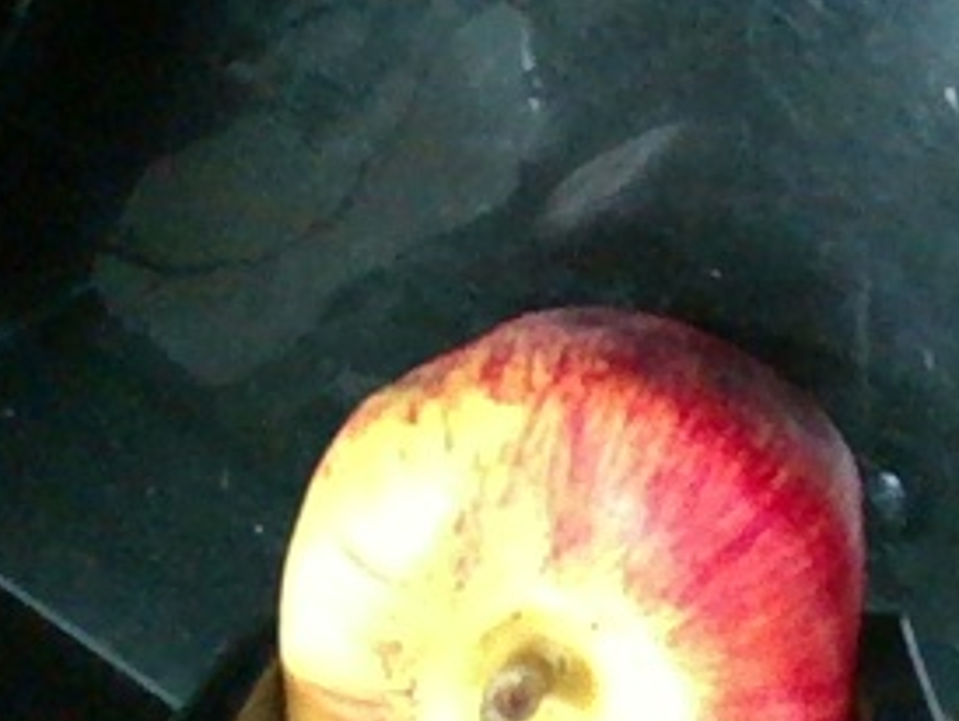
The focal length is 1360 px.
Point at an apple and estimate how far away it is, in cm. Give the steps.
Position in the image: (572, 572)
Endpoints: (277, 634), (854, 661)
Size in pixels = √((854 − 277)² + (661 − 634)²) = 578 px
True size ≈ 5.9 cm
Distance from the camera = focal length × true size / size in pixels = 1360 × 5.9 / 578 = 13.9 cm
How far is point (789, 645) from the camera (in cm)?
13.4
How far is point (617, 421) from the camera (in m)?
0.138
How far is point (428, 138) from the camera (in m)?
0.204
